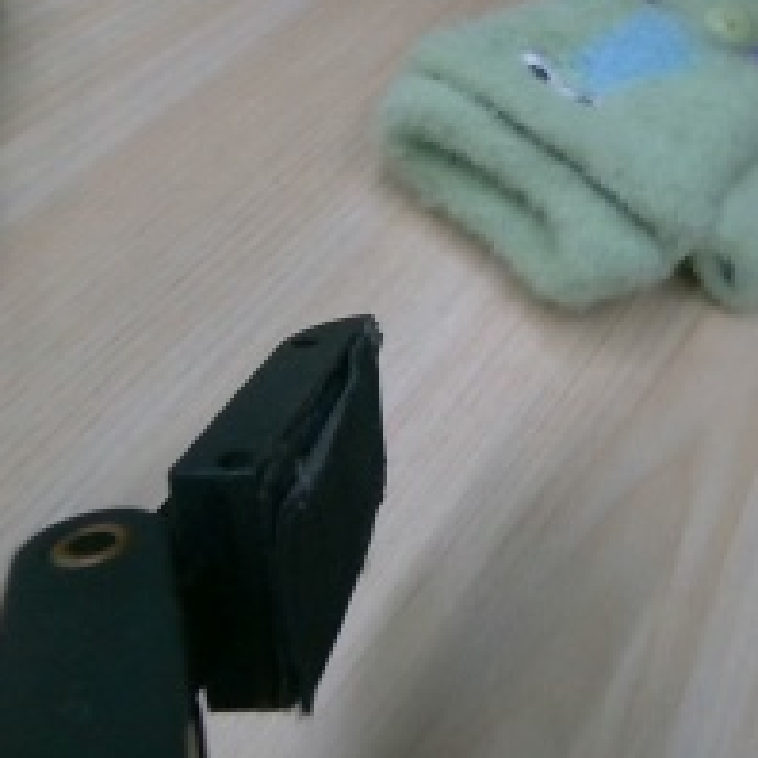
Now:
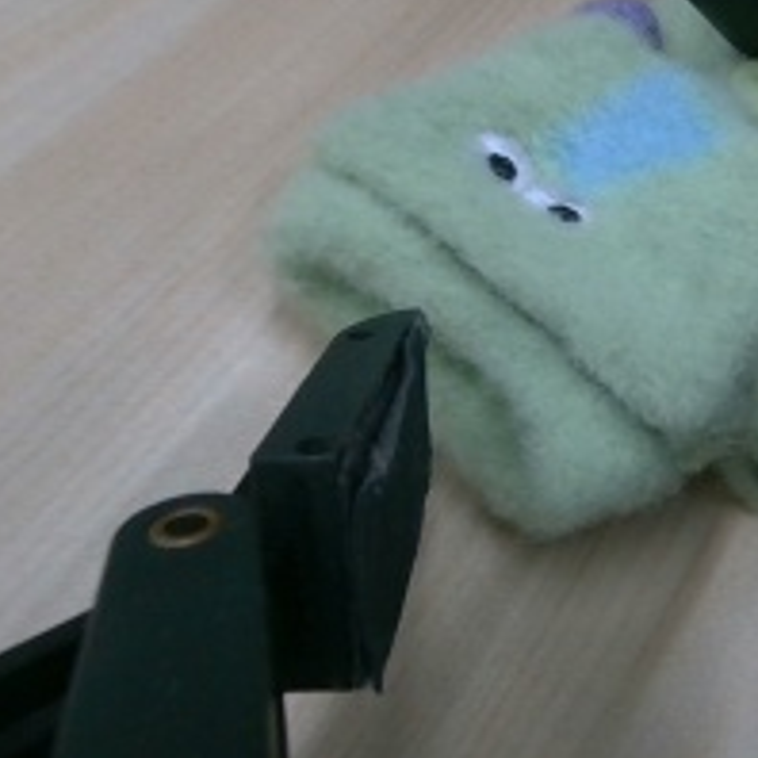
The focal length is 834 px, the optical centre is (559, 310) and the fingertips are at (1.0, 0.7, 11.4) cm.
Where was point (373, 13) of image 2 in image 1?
out of view
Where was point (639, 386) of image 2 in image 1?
[635, 191]
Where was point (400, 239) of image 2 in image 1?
[471, 110]
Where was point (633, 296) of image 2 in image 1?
[631, 141]
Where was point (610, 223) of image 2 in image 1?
[615, 107]
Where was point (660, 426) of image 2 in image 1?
[651, 221]
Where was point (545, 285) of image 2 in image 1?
[571, 132]
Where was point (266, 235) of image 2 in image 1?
[377, 118]
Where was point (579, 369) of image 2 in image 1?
[595, 184]
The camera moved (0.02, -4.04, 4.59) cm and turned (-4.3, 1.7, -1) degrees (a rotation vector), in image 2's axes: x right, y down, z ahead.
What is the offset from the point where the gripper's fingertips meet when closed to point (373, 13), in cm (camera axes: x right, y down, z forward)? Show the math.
Match in image 1: out of view, so can't triangulate
Estimated depth ≈ 15.6 cm
Right of the camera = (x − centre x) × depth ÷ focal length = (373 − 559) × 15.6 ÷ 834 = -3.5 cm
Down from the camera = (y − centre y) × depth ÷ focal length = (13 − 310) × 15.6 ÷ 834 = -5.6 cm
Offset = (right, down, depth) − fingertips = (-3.5, -5.6, 15.6) − (1.0, 0.7, 11.4) = (-4.5, -6.3, 4.2) cm
Between the fingers? no
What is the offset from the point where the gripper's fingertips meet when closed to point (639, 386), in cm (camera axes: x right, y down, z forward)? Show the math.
Match in image 1: (635, 191)
Lens distortion: small
With the camera's turn undone = (635, 191) rotated by (4.3, -1.7, 1) degrees = (614, 128)
Shift in y = 128 − 386 = -258 px
Pixels from centre = 128 − 310 = -182 px
Depth = (focal length × move down − pixels from centre × move ahead) ÷ shift = (834 × (-4.04) − (-182) × 4.59) ÷ (-258) = (-3369.36 − (-835.38)) ÷ (-258) = -2533.98 ÷ (-258) = 9.8 cm
Right of the camera = (x − centre x) × depth ÷ focal length = (639 − 559) × 9.8 ÷ 834 = 0.9 cm
Down from the camera = (y − centre y) × depth ÷ focal length = (386 − 310) × 9.8 ÷ 834 = 0.9 cm
Offset = (right, down, depth) − fingertips = (0.9, 0.9, 9.8) − (1.0, 0.7, 11.4) = (-0.1, 0.2, -1.6) cm
Between the fingers? yes
